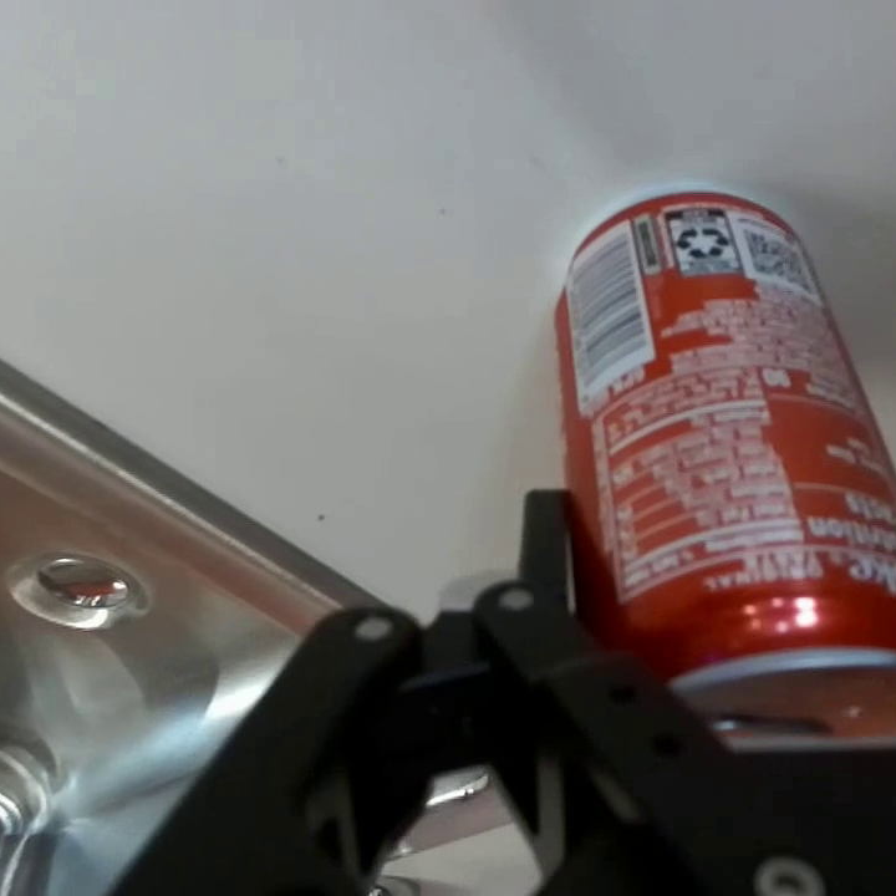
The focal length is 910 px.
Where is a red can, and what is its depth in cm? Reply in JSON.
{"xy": [749, 555], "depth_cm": 12.2}
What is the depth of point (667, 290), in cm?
16.2
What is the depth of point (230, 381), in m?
0.217
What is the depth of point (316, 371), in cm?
21.6
